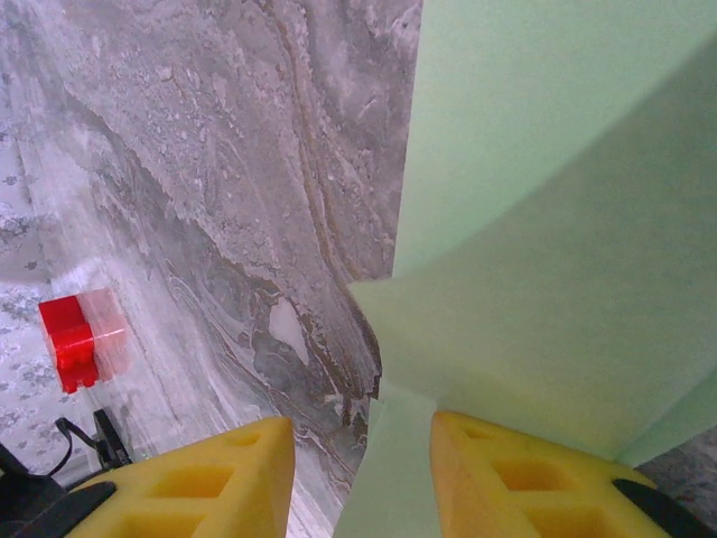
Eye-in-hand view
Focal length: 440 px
What depth would a depth sensor at the camera report for the spot at pixel x=203, y=151? Roughly is fine. Answer: Estimated at 15 centimetres.
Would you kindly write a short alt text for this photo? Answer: A robot gripper reaches toward folded paper on a grey marble-patterned surface, with a small object off to the left.
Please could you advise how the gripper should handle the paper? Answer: Grip a raised edge or fold lightly and lift it slowly, so the paper doesn't tear or crease.
When you look at this photo, can you tell me which of the two, the spot at pixel x=320, y=346 or the small red block near x=70, y=342, is positioned farther away from the camera that took it? Answer: The small red block near x=70, y=342, I'd say.
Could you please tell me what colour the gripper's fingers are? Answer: Yellow with black parts
